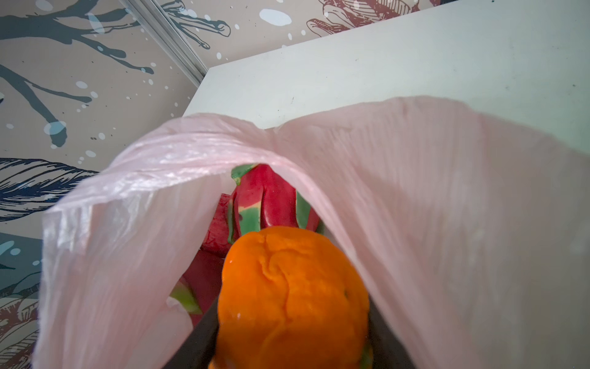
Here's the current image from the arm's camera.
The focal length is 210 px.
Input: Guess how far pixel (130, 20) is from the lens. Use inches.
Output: 17.5 in
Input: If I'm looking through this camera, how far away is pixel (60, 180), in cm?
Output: 37.1 cm
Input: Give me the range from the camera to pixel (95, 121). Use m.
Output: 0.407 m
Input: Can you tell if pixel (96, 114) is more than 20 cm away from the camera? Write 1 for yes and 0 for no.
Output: 1
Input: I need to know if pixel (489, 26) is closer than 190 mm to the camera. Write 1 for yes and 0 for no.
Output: 0
